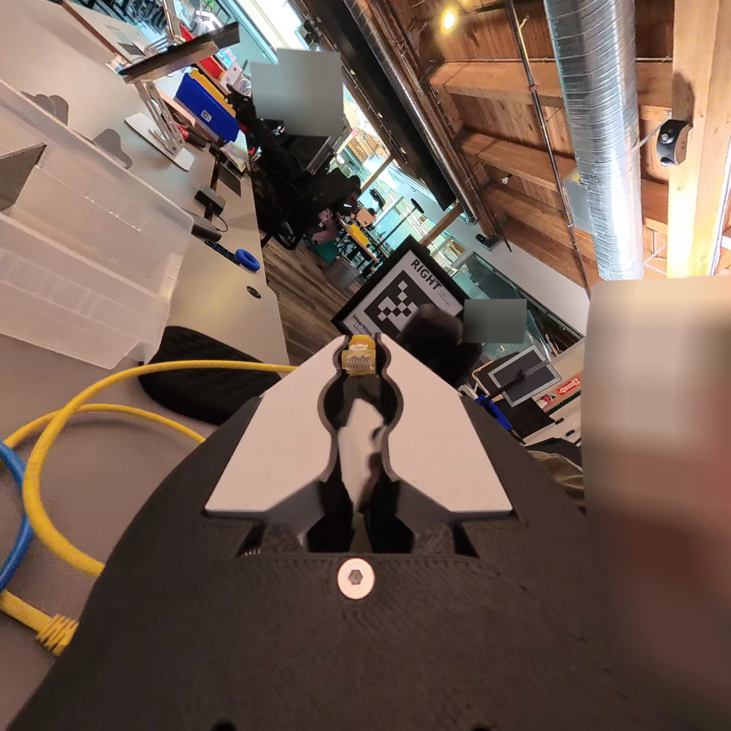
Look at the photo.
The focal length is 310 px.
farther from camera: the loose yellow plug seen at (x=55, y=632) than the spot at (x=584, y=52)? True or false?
False

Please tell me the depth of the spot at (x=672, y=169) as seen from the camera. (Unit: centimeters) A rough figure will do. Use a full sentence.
The camera is separated from the spot at (x=672, y=169) by 234 cm.

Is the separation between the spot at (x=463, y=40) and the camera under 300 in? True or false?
True

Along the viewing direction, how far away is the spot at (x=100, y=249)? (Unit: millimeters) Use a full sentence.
The depth of the spot at (x=100, y=249) is 375 mm.

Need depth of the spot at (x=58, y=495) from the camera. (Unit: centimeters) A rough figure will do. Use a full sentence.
The range from the camera to the spot at (x=58, y=495) is 20 cm.

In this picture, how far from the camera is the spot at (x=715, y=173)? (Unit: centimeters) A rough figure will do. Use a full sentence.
From where the picture was taken, the spot at (x=715, y=173) is about 222 cm away.

